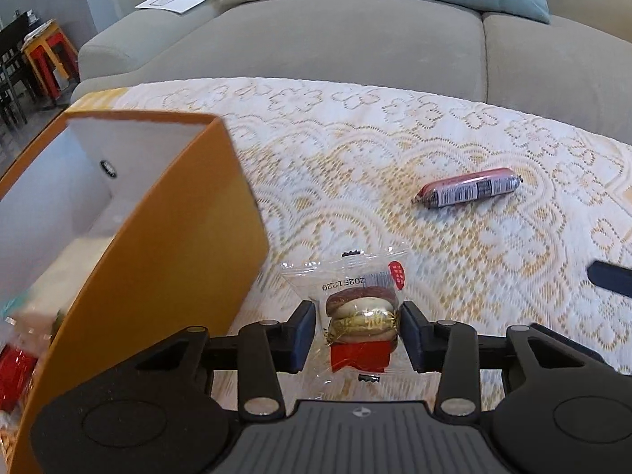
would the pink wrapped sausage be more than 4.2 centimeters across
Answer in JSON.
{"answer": false}
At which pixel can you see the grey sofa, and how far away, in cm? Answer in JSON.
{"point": [359, 41], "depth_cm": 47.5}
